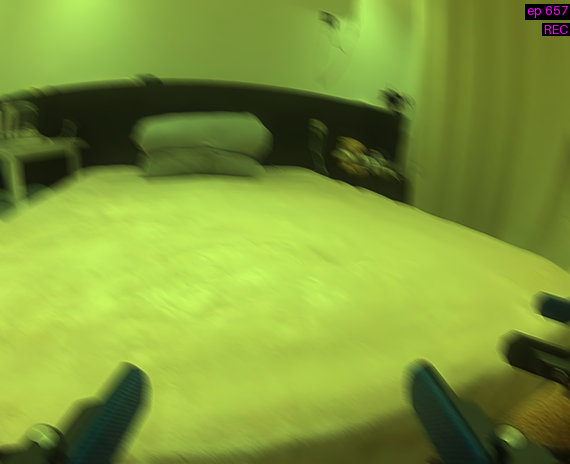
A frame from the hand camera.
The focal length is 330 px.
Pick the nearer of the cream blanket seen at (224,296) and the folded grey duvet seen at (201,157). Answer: cream blanket
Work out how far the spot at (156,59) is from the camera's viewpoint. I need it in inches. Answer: 70.6
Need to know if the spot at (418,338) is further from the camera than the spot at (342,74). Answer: No
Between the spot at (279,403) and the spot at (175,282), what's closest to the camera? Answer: spot at (279,403)
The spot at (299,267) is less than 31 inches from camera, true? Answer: Yes
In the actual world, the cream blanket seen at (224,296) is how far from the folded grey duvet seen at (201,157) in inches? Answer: 52.7
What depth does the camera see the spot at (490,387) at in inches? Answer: 12.6
